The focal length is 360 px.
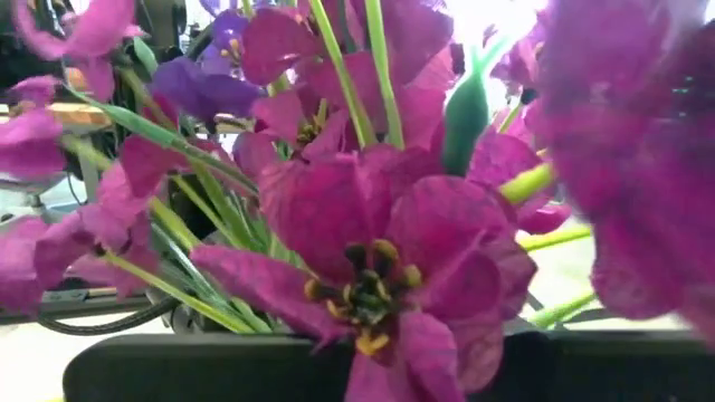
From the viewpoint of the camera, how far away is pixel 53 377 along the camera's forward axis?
34.3 centimetres

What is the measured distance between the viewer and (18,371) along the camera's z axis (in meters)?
0.345

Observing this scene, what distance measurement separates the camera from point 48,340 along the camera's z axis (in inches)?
15.01
